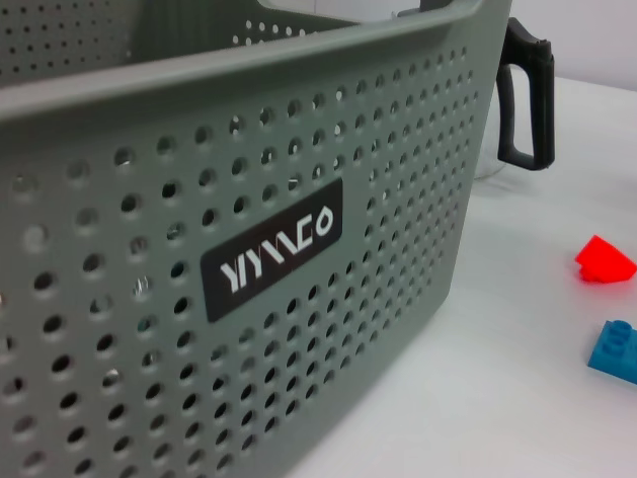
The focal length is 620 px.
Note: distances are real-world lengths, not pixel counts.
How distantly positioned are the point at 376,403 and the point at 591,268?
173 mm

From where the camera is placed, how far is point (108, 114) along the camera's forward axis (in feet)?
0.385

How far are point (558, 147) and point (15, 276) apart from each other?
0.547 metres

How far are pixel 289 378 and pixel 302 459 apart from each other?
0.058 m

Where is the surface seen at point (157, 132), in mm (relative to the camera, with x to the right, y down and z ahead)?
(-33, -22, 128)

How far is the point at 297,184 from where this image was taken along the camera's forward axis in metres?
0.171

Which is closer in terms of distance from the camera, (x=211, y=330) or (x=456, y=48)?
(x=211, y=330)

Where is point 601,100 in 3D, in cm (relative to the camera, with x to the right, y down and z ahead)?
(32.8, -16.1, 72.8)

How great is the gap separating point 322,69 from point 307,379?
10.4 centimetres

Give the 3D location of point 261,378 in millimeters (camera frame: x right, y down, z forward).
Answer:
(-17, 43, 188)

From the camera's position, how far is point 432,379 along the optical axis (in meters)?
0.286

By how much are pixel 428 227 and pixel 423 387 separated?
0.245ft

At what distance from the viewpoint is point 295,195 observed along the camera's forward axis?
0.172 metres

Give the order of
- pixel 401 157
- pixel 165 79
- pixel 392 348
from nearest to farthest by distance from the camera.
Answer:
pixel 165 79
pixel 401 157
pixel 392 348

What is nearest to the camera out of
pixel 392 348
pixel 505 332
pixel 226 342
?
pixel 226 342

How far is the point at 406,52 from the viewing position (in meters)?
0.195

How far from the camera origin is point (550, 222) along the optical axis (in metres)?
0.437

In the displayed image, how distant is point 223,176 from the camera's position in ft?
0.484

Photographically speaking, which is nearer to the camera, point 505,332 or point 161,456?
point 161,456

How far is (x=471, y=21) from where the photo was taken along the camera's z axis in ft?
0.750

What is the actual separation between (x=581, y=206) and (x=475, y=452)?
27.6 cm

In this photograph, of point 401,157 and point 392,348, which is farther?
point 392,348

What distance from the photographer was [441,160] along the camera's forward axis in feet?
0.817
